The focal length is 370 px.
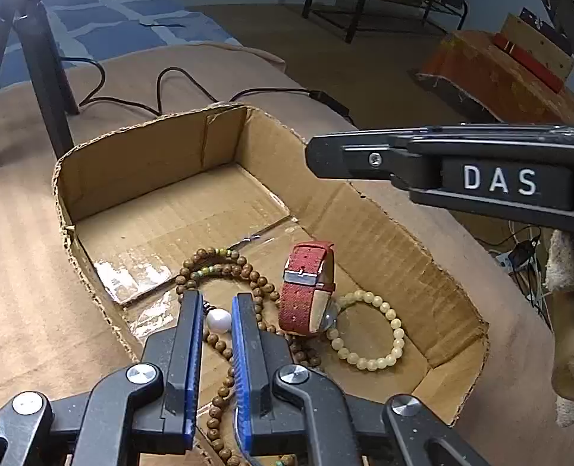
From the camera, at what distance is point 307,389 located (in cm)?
7.8

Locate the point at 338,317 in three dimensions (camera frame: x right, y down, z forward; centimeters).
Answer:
(3.7, 5.8, 24.8)

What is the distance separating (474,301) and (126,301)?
294mm

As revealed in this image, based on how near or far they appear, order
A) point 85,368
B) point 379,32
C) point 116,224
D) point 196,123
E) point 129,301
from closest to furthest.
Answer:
point 85,368 < point 129,301 < point 116,224 < point 196,123 < point 379,32

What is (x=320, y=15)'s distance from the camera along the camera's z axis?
162.8 cm

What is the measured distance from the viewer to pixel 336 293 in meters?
0.26

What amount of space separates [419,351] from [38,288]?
0.27 m

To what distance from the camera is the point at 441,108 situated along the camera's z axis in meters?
1.40

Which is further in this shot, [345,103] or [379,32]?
[379,32]

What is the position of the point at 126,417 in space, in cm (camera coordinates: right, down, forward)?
(-3.1, 3.9, 6.3)

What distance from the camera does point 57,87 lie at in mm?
208

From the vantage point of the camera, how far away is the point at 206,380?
7.79 inches

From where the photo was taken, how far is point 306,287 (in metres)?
0.20

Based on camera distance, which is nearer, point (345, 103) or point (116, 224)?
point (116, 224)

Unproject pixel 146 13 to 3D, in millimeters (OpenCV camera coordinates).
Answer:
(-245, -407, 553)

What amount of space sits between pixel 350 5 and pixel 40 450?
2.54m

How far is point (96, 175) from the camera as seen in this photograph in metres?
0.22

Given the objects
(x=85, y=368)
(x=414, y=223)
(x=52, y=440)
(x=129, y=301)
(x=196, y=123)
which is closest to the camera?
(x=52, y=440)

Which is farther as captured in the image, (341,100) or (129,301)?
(341,100)

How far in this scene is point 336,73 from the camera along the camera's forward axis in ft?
4.34

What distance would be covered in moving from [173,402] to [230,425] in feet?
0.42

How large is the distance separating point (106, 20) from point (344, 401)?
676 mm

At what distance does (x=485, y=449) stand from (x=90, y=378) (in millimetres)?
286
